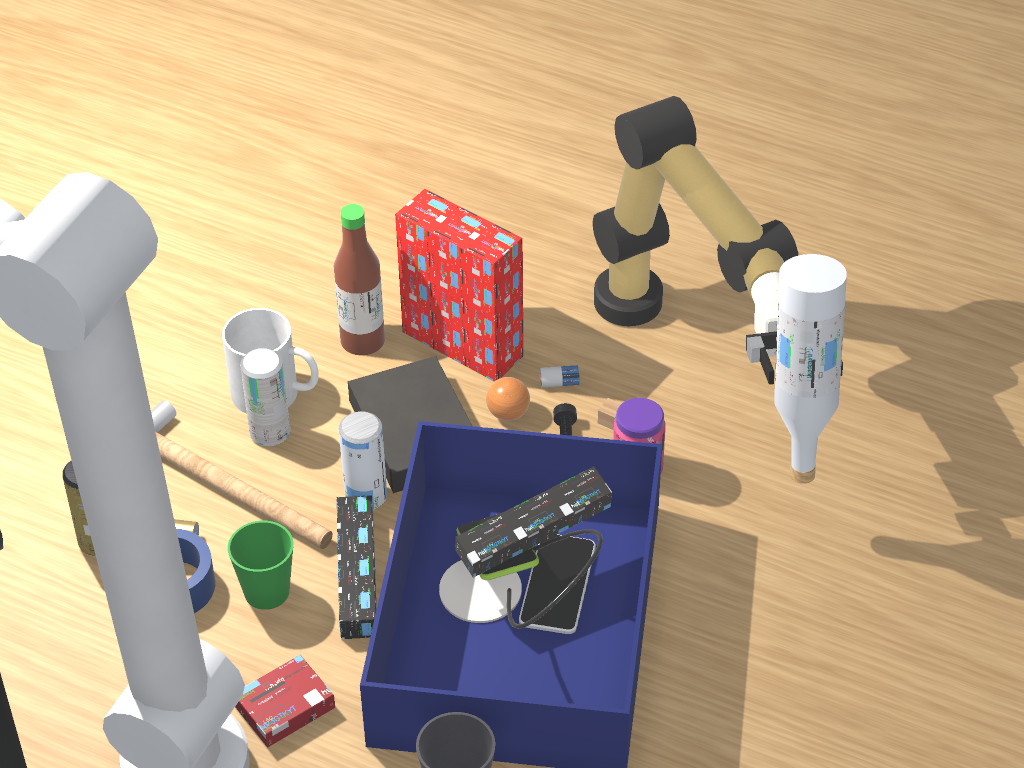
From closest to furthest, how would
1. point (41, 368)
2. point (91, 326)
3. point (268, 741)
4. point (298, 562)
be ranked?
point (91, 326)
point (268, 741)
point (298, 562)
point (41, 368)

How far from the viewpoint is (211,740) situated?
8.249ft

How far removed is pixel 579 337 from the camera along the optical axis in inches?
120.95

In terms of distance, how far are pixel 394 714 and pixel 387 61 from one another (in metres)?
1.257

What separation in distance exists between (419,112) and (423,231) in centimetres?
53.2

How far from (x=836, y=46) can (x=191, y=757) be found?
1.616 m

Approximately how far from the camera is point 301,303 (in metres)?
3.122

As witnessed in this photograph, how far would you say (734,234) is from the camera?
2.850 meters

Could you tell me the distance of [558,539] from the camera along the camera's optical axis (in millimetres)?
2709

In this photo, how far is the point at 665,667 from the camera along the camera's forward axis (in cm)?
269.6

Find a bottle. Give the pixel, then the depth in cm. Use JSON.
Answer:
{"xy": [358, 287], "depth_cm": 296.1}

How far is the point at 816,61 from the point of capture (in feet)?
11.389

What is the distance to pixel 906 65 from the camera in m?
3.463

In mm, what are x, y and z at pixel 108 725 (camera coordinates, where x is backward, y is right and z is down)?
(-2486, -439, 371)

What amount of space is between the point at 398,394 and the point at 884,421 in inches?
24.80

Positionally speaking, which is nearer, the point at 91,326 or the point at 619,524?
the point at 91,326

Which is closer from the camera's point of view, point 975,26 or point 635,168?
point 635,168

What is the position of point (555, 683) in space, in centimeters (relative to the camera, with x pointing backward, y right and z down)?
(-267.8, 5.1, 35.1)

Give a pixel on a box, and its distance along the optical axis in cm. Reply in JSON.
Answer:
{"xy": [356, 566], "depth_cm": 276.0}
